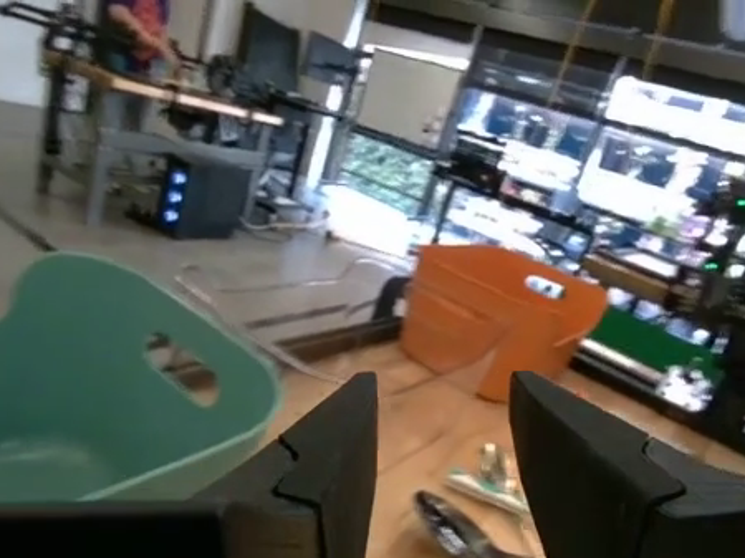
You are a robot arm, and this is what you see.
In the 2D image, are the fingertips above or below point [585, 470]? In the 2D image, the fingertips are above point [585, 470].
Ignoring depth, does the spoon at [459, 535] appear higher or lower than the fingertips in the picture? In the picture, the spoon at [459, 535] appears lower than the fingertips.
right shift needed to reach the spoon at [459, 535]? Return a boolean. True
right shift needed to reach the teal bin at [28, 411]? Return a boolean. False
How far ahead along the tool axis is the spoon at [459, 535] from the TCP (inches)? It's 6.7in.
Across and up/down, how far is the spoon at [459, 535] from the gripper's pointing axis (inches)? Move 1.2in right and 7.8in down.
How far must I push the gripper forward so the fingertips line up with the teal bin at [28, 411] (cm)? Estimated 16.7cm.
